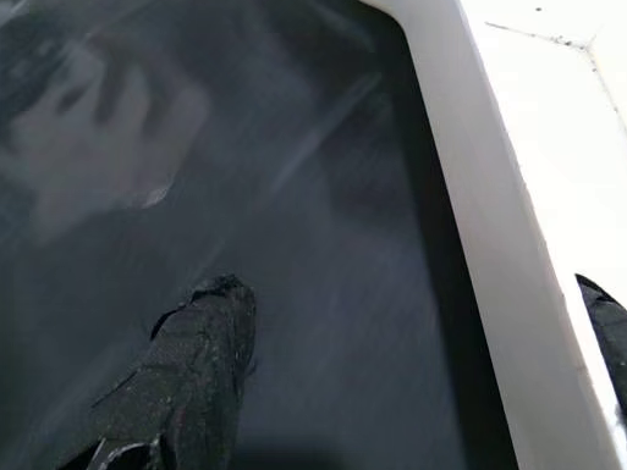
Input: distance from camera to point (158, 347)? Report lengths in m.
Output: 0.076
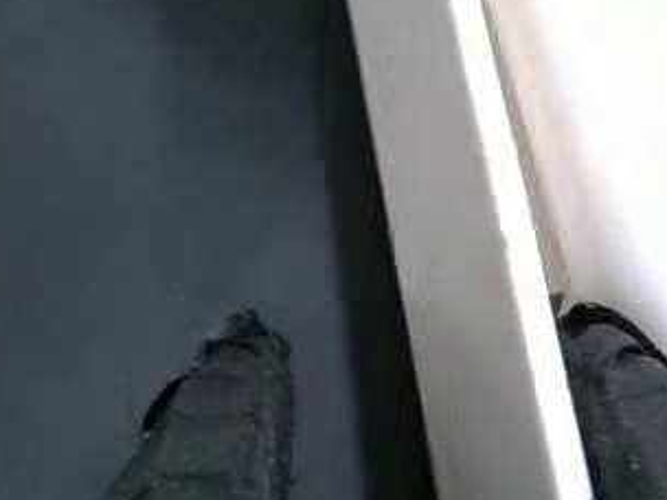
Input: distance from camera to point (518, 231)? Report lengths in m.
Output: 0.078
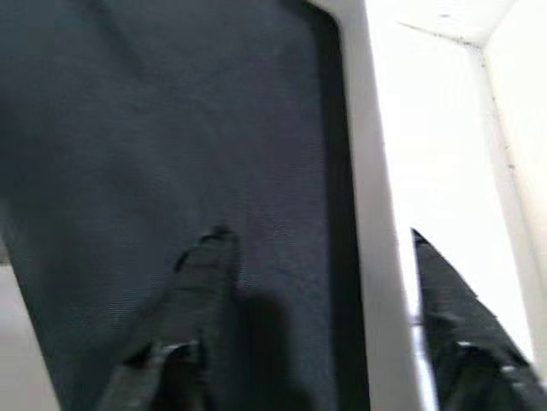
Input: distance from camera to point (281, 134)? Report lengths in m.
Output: 0.143
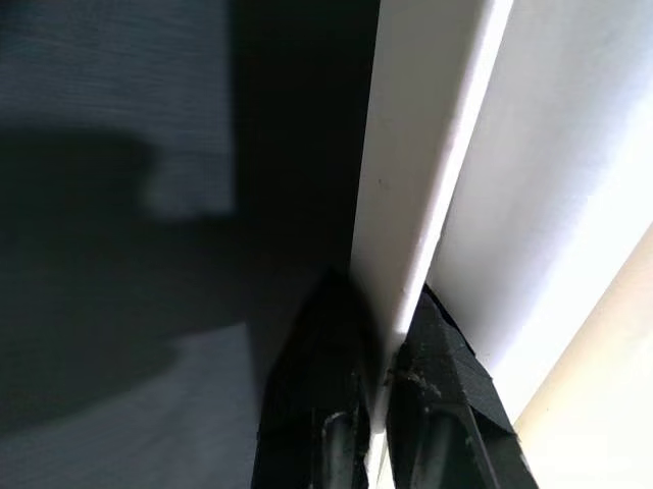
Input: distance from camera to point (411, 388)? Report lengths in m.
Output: 0.064
